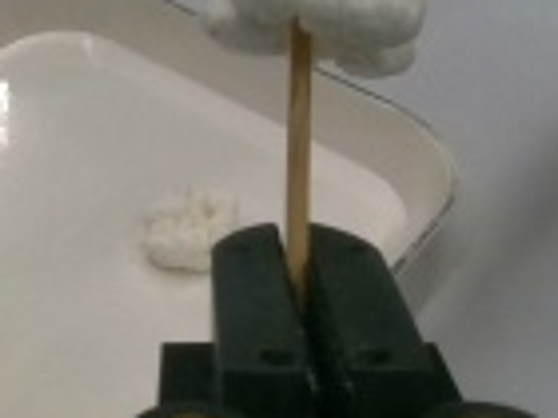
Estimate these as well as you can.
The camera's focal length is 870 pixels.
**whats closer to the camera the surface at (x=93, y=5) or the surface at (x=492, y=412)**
surface at (x=492, y=412)

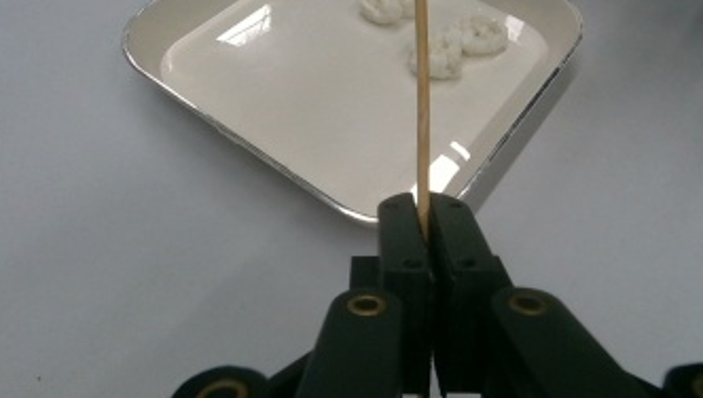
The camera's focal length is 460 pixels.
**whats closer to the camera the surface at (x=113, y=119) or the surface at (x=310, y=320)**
surface at (x=310, y=320)

